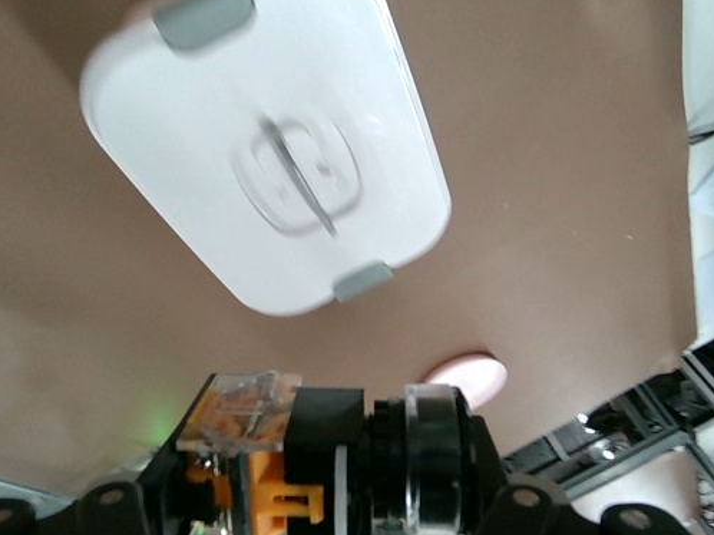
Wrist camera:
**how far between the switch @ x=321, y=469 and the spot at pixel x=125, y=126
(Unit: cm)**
roughly 35.2 centimeters

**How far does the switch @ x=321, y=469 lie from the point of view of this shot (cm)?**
roughly 11.7 centimeters

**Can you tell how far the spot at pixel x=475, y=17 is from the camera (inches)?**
roughly 22.8 inches

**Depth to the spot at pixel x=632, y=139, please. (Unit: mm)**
roughly 773 millimeters

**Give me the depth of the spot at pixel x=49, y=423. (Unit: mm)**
roughly 838 millimeters

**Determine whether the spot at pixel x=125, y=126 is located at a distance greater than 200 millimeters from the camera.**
yes

